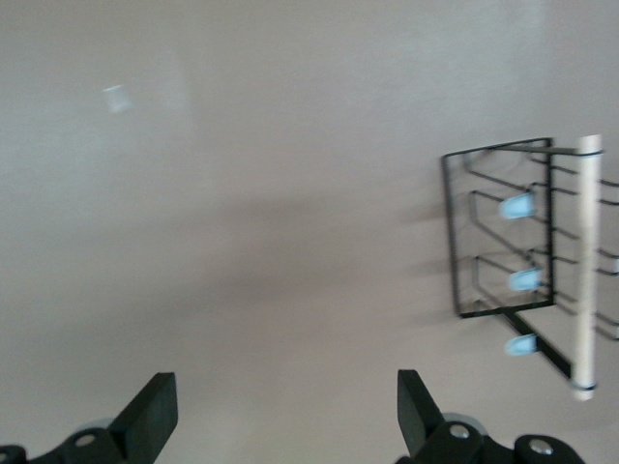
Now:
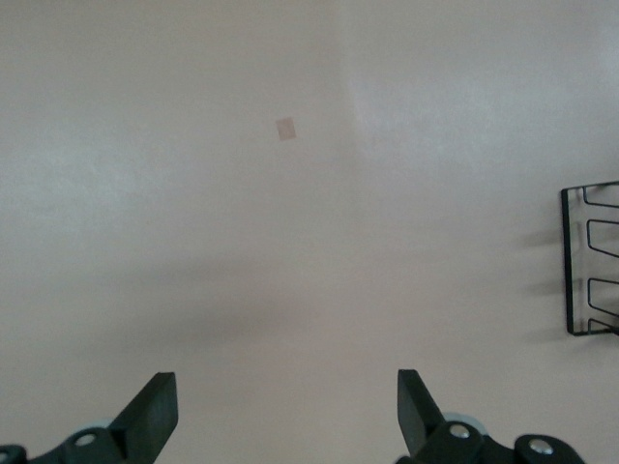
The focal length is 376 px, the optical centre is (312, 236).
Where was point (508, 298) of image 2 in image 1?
[387, 280]
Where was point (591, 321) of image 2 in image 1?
[479, 302]
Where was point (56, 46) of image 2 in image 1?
out of view
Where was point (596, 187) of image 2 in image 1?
[481, 152]
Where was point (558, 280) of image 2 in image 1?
[443, 259]
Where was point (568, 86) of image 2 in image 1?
[444, 30]
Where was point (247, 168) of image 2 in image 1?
[83, 148]
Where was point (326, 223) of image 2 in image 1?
[179, 206]
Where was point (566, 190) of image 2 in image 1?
[447, 157]
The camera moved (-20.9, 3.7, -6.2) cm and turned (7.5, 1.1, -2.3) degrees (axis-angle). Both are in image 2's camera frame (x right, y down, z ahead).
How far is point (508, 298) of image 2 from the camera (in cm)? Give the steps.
In image 1: (387, 280)
Lens distortion: small
With the camera's turn undone = (387, 280) rotated by (-7.5, -1.1, 2.3) degrees = (378, 334)
Disparity in x = 378 - 508 = -130 px
Pixels from centre = 378 - 312 = 66 px
Depth = (focal length * move right - pixels from centre * move ahead) / disparity = (376 * (-20.9) - 66 * (-6.2)) / (-130) = (-7858.4 - (-409.2)) / (-130) = -7449.2 / (-130) = 57.3 cm
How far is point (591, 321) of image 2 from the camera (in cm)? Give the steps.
In image 1: (479, 302)
Lens distortion: small
With the camera's turn undone = (479, 302) rotated by (-7.5, -1.1, 2.3) degrees = (472, 360)
Disparity in x = 472 - 591 = -119 px
Pixels from centre = 472 - 312 = 160 px
Depth = (focal length * move right - pixels from centre * move ahead) / disparity = (376 * (-20.9) - 160 * (-6.2)) / (-119) = (-7858.4 - (-992)) / (-119) = -6866.4 / (-119) = 57.7 cm
